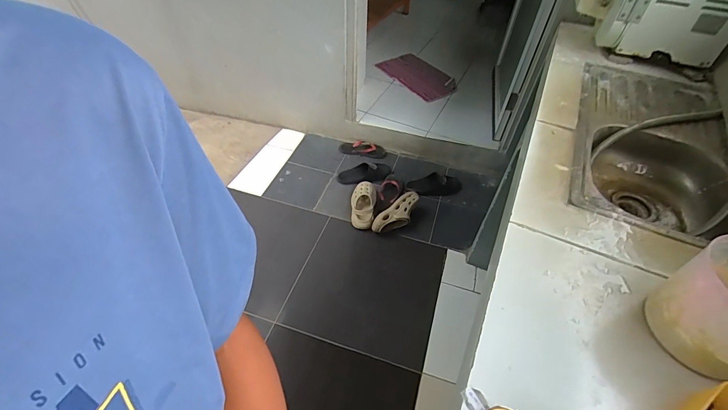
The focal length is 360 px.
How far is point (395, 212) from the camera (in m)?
1.691
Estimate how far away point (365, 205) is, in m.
1.790
